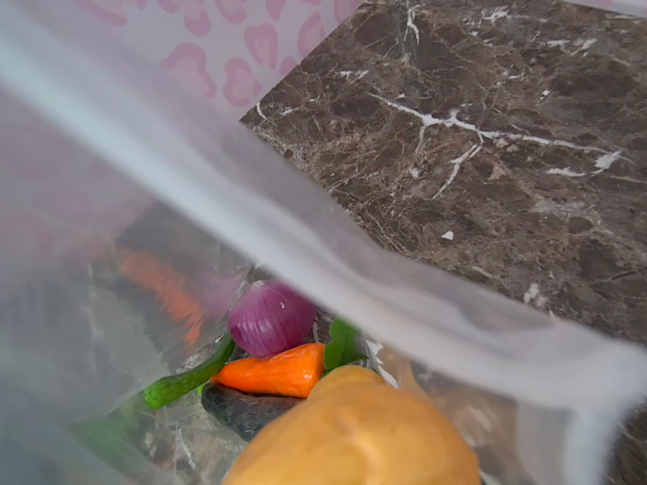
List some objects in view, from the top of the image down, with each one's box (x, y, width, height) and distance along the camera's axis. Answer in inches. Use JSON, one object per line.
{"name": "purple onion", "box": [228, 280, 89, 78], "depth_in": 10.4}
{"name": "green chili pepper", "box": [144, 335, 91, 74], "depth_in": 10.7}
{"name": "orange carrot", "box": [210, 343, 115, 55], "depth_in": 9.6}
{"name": "dark green avocado", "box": [201, 383, 102, 58], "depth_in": 10.0}

